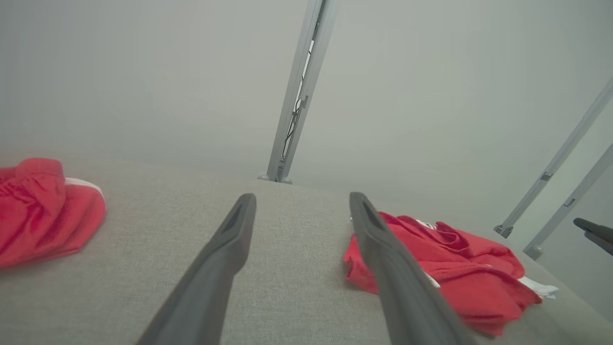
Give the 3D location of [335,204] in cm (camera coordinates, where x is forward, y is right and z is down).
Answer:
(42.5, 5.4, 6.7)

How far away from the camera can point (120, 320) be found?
16.7cm

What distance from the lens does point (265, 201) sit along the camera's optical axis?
1.194 feet

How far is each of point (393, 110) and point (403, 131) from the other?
79 mm

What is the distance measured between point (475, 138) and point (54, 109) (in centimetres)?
119.5

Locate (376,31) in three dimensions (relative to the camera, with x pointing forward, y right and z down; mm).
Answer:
(601, 181, -345)

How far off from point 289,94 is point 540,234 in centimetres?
102.0

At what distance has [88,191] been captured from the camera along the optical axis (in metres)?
0.236

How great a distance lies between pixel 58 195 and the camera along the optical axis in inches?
7.98

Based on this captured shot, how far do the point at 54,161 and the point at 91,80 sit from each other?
44.1cm

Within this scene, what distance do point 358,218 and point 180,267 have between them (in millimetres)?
201

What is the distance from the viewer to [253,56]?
57.3cm

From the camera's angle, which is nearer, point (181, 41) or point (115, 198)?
point (115, 198)

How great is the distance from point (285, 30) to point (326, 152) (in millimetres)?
345

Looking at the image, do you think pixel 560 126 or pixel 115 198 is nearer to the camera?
pixel 115 198

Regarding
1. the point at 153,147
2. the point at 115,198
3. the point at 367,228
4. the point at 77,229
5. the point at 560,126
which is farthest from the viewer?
the point at 560,126

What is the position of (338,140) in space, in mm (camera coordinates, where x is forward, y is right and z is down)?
(717, 99, -78)

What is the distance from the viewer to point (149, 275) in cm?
20.3

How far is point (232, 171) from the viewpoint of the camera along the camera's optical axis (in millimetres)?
695

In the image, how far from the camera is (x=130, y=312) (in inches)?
6.82

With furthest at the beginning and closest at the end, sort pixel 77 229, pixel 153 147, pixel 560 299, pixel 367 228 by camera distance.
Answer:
pixel 153 147, pixel 560 299, pixel 77 229, pixel 367 228

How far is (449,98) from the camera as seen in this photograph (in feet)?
2.333

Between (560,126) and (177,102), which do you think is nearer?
(177,102)
